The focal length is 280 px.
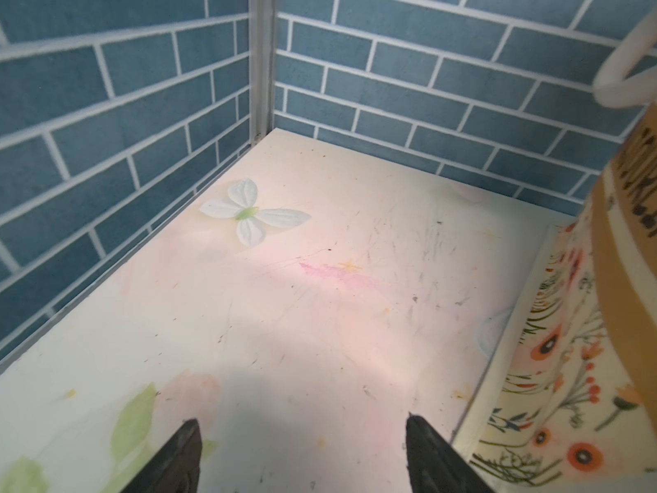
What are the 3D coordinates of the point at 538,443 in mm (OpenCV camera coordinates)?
(110, 97, 150)

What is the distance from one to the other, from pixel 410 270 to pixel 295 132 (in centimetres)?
33.6

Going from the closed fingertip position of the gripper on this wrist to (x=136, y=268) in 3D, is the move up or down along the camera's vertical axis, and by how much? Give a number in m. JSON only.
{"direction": "up", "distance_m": 0.039}

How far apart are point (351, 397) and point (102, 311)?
0.188 m

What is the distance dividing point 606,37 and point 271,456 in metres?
0.524

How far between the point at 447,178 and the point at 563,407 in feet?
1.262

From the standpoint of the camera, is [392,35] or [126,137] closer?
[126,137]

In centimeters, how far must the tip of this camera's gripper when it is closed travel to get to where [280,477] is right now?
8.1

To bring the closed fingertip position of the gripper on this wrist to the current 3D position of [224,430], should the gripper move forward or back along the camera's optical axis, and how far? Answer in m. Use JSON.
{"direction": "forward", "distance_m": 0.059}

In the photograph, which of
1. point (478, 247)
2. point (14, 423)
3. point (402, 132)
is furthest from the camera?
point (402, 132)

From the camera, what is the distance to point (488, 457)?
16.4cm

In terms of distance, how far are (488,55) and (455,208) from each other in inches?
7.37

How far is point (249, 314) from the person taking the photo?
0.684ft

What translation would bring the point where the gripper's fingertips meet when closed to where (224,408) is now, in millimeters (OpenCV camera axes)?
(-56, 37, 68)

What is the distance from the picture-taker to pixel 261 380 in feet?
0.576

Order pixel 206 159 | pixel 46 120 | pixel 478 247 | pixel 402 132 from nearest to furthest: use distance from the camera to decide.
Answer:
1. pixel 46 120
2. pixel 478 247
3. pixel 206 159
4. pixel 402 132

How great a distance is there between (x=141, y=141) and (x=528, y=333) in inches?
15.61

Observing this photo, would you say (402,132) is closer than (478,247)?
No

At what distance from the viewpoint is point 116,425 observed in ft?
0.464

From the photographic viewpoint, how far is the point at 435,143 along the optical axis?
0.457m

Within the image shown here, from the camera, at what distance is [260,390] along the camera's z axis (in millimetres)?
171

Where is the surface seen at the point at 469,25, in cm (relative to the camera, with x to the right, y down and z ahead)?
(17.3, -25.6, 37.9)

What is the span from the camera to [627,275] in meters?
0.158

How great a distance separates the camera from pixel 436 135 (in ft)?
1.479

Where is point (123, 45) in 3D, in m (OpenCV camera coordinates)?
(-0.173, -0.158, 0.227)

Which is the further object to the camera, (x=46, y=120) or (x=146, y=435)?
(x=46, y=120)

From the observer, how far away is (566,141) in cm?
42.0
